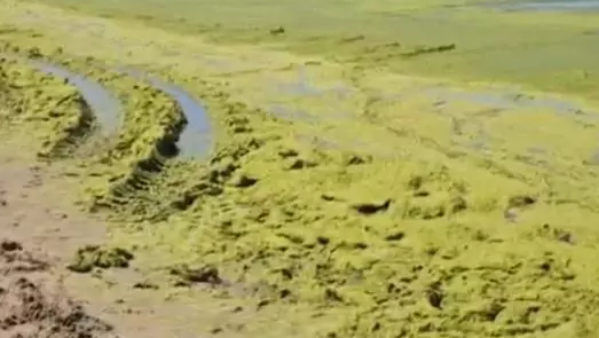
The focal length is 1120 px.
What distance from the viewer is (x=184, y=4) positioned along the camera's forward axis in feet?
89.9

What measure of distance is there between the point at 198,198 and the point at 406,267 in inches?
90.8

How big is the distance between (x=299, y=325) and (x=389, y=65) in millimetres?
9983

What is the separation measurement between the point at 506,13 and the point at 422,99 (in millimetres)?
10905

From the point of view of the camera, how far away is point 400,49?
1730 centimetres

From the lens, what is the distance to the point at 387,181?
8.75 metres

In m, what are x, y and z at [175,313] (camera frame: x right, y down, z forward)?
(-0.66, 0.78, 6.18)

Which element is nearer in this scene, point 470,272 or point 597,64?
point 470,272

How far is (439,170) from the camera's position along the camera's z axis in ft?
29.6

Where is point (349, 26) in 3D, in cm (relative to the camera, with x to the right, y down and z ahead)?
(95, -266, 2087)

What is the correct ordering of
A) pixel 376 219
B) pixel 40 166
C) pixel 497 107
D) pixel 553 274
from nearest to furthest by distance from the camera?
pixel 553 274 → pixel 376 219 → pixel 40 166 → pixel 497 107

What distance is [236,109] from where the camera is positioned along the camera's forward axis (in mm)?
12293

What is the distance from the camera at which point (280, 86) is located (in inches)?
552

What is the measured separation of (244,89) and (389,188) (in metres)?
5.52

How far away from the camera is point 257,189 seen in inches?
347

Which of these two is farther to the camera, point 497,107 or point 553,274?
point 497,107

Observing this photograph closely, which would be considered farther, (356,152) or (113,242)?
(356,152)

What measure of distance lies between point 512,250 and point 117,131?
525cm

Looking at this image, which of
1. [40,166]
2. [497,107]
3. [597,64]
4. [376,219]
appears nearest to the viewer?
[376,219]

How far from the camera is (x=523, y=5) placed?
25.0m

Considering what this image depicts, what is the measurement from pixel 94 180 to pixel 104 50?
29.7ft

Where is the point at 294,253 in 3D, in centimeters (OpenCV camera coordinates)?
(-3, 54, 722)

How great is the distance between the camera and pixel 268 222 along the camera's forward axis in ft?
25.9
